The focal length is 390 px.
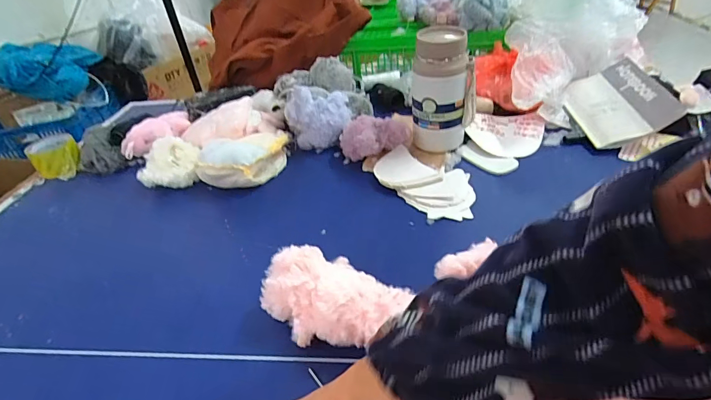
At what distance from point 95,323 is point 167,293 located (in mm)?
88

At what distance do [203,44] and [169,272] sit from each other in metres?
2.031

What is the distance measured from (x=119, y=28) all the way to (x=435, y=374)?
2.233m

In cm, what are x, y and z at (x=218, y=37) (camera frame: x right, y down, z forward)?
(-39.5, -46.9, 113.9)

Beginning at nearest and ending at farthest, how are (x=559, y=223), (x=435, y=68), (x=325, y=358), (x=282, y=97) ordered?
(x=559, y=223) < (x=325, y=358) < (x=435, y=68) < (x=282, y=97)

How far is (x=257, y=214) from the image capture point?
655 millimetres

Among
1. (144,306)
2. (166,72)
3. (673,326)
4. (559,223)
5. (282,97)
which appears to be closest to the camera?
(673,326)

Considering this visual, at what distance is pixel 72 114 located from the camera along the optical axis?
5.325 feet

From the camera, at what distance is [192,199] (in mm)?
695

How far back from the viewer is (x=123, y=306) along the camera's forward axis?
20.39 inches

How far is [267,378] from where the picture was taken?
1.400ft

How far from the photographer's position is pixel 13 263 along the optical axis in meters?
0.613

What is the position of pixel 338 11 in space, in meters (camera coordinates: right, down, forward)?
(-0.043, -0.469, 0.981)

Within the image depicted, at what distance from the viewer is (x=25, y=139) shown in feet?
5.033

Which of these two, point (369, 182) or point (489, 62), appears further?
point (489, 62)

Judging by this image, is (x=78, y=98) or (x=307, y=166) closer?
(x=307, y=166)

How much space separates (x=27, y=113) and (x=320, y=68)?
53.79 inches

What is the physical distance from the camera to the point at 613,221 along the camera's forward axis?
0.696 feet

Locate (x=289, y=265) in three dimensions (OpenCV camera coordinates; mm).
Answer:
(-75, 74, 450)

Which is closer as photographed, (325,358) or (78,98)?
(325,358)

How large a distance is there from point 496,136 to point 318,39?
49.8 cm

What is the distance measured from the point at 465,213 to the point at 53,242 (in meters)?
0.667

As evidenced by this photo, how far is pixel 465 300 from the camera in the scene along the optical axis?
261mm
